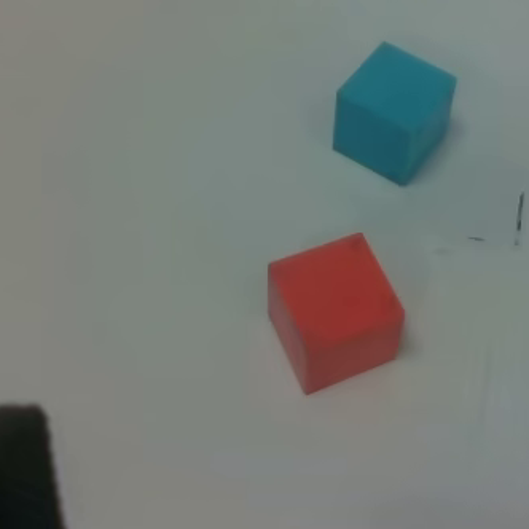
Prompt: is the light blue cube left of the jaws
(yes/no)
Response: No

Prompt: how much further does the gripper need to advance to be level with the light blue cube
(Unit: cm) A rough figure will do. Number only.
Response: 30

Prompt: What's the straight-line gap from fingertip to the red block located at (x=335, y=306)? (Unit: cm) A rough figure will do. Number only.
Response: 23

